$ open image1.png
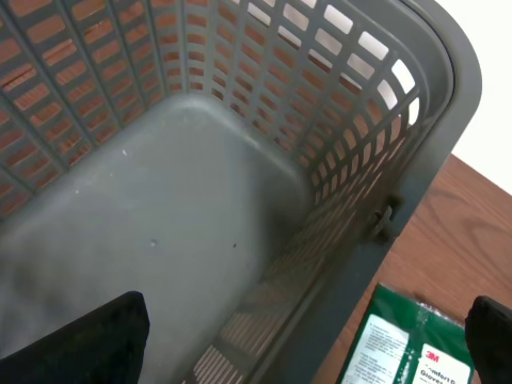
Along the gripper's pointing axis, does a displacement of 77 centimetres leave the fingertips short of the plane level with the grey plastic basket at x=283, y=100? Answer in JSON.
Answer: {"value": false}
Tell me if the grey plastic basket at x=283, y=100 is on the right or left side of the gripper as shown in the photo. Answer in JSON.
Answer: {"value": "left"}
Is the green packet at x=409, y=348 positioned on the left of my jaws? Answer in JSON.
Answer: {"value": false}
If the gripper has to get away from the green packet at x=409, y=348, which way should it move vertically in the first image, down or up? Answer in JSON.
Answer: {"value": "up"}
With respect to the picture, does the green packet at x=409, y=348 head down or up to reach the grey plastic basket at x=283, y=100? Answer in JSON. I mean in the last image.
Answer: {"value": "up"}
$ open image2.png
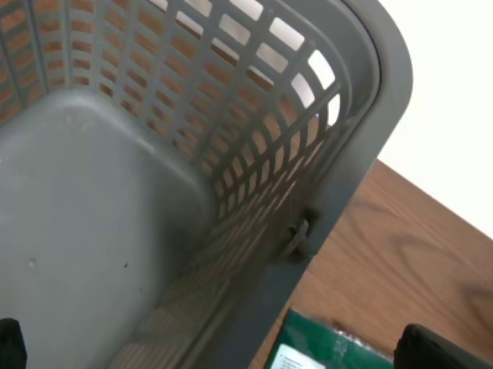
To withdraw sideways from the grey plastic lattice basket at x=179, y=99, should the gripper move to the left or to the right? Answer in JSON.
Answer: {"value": "right"}
